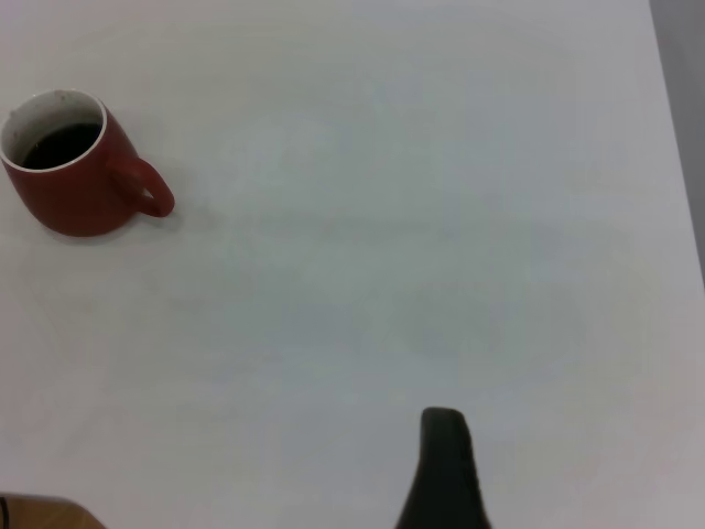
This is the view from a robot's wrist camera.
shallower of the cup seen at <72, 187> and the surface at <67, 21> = the cup seen at <72, 187>
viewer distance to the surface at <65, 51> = 25.7 inches
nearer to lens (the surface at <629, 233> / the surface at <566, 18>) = the surface at <629, 233>
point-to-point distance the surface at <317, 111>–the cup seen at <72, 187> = 9.0 inches
